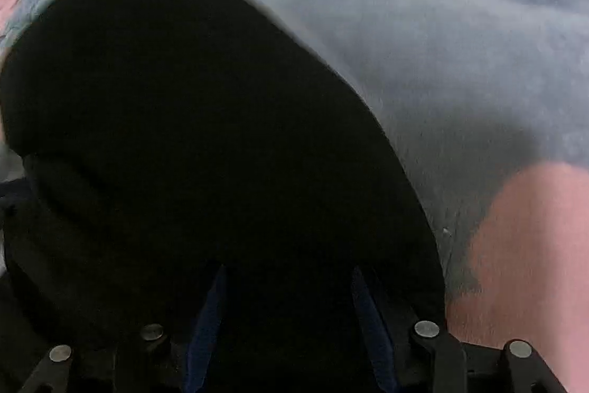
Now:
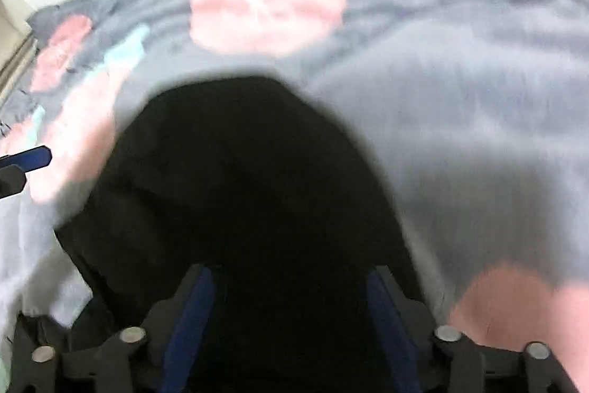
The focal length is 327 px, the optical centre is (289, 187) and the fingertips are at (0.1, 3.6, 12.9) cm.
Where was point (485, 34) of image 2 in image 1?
out of view
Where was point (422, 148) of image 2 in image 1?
[405, 17]
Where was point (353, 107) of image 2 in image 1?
out of view
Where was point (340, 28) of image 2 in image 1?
out of view
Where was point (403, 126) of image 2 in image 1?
out of view
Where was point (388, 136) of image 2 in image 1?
[353, 9]
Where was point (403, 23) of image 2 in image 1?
out of view
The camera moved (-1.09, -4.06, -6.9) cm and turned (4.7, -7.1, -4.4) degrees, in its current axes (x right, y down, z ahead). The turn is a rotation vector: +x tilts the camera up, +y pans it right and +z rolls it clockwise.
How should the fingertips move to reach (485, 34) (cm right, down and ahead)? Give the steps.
Match in image 1: out of view, so can't triangulate
Depth ≈ 20.4 cm
Right of the camera ≈ 15.6 cm
Down from the camera ≈ -12.2 cm
Offset = (right, down, depth) − fingertips = (15.6, -12.2, 20.4) − (0.1, 3.6, 12.9) = (15.5, -15.8, 7.5) cm
Between the fingers? no
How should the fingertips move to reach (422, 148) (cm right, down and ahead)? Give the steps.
Match in image 1: (405, 17)
Lens distortion: too large to triangulate
Depth ≈ 20.0 cm
Right of the camera ≈ 8.7 cm
Down from the camera ≈ -2.6 cm
Offset = (right, down, depth) − fingertips = (8.7, -2.6, 20.0) − (0.1, 3.6, 12.9) = (8.6, -6.2, 7.1) cm
Between the fingers? no
